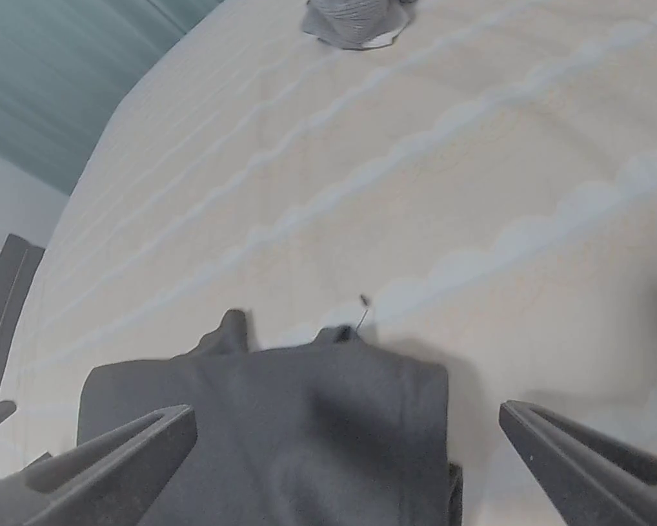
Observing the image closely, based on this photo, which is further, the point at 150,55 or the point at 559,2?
the point at 150,55

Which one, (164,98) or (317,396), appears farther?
(164,98)

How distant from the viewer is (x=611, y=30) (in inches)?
4.75

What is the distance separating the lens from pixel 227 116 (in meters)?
0.338

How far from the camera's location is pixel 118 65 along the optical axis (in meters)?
1.331

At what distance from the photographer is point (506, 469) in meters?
0.094

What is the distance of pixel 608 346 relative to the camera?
0.089 m

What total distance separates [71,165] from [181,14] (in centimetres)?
134.6

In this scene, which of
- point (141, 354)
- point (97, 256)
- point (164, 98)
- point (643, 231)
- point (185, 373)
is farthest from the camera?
point (164, 98)

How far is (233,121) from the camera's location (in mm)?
322

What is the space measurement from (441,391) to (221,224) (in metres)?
0.201

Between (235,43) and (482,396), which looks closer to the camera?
(482,396)

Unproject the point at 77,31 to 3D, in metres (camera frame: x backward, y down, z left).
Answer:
(-1.132, -1.060, 1.189)

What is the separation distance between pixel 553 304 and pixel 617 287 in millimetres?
24

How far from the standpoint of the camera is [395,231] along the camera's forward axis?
0.157 metres

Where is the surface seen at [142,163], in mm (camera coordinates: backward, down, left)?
(-474, -153, 292)

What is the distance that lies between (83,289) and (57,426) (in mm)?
188

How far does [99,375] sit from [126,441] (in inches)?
9.70

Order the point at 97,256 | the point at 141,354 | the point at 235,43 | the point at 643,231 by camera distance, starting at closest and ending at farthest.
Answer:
the point at 643,231 < the point at 141,354 < the point at 97,256 < the point at 235,43

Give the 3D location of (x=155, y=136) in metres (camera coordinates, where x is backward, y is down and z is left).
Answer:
(-0.500, -0.208, 0.289)

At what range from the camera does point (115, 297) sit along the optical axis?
1.077 ft

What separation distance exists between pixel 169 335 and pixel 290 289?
0.387 feet

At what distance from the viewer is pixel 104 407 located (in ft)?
0.752
